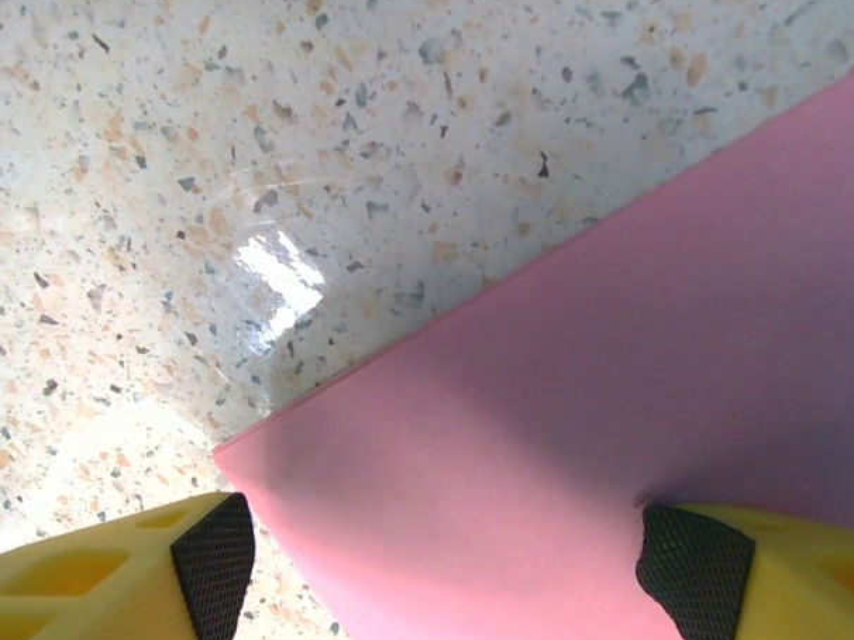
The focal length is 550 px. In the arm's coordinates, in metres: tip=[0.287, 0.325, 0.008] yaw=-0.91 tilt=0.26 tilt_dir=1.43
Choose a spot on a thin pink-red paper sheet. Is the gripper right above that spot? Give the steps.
Thin pink-red paper sheet: at (702, 350)
Going straight down, the gripper lands at: (463, 510)
Gap right in the image: about 0.035 m
Gap up in the image: about 0.032 m
Image right, in the arm's axes = (cos(yaw), sin(yaw)) = (cos(-0.91), sin(-0.91)) = (0.614, -0.790)
Image up, in the arm's axes = (-sin(yaw), cos(yaw)) = (0.790, 0.614)
Move = gap right * image right + gap up * image up = 0.035 * (0.614, -0.790) + 0.032 * (0.790, 0.614) = (0.047, -0.008) m
New position = tip + move = (0.287, 0.325) + (0.047, -0.008) = (0.334, 0.317) m
Distance to move = sqrt(0.047^2 + (-0.008)^2) = 0.048 m
Lined up (within 0.02 m)? 0.048 >= 0.02, so no
